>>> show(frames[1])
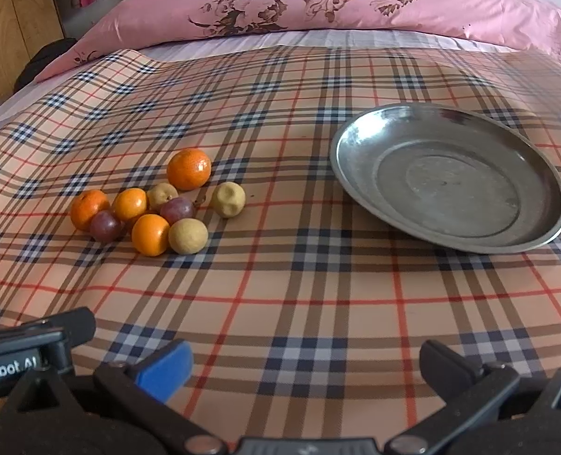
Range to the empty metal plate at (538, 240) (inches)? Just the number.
7.6
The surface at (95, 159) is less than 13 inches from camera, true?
No
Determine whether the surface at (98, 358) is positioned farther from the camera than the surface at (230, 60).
No
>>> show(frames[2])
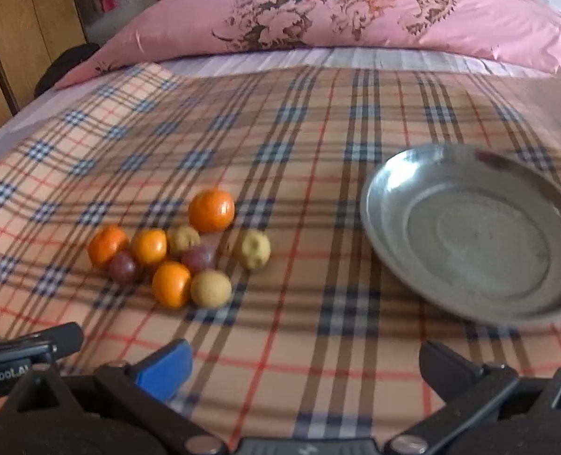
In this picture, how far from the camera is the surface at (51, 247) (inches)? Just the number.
13.5
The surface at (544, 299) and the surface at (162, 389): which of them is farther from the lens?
surface at (544, 299)
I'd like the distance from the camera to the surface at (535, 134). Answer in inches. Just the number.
13.1
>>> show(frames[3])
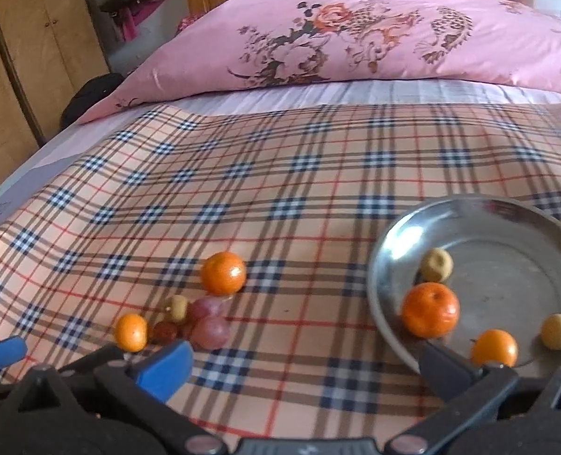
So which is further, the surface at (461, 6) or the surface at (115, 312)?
surface at (461, 6)
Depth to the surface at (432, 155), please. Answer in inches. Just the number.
16.1
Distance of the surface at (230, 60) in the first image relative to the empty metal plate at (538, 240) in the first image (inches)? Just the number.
22.4
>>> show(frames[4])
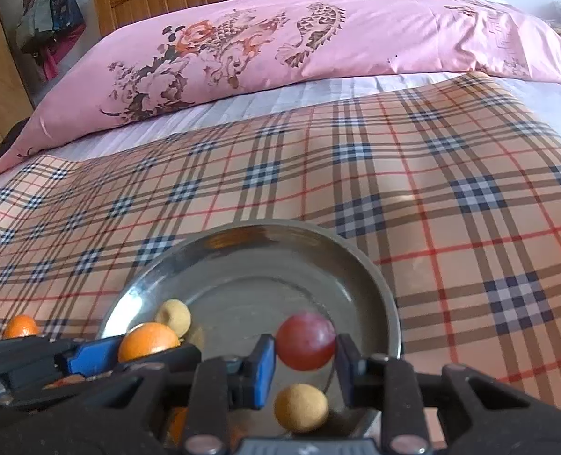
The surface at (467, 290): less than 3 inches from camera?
No
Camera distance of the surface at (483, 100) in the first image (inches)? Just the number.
14.2
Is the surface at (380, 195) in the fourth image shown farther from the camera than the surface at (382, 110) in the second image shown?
No
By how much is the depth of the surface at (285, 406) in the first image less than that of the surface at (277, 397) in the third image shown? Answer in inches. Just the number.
3.4
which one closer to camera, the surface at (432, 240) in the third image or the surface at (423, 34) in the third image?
surface at (432, 240) in the third image
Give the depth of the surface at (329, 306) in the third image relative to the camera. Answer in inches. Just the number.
11.0
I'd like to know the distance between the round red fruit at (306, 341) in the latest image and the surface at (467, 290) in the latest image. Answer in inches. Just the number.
5.2
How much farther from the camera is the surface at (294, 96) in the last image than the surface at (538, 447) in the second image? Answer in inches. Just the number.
23.7
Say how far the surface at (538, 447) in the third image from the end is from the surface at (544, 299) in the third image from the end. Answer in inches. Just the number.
8.6
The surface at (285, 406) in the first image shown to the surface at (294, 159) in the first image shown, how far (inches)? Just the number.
9.4
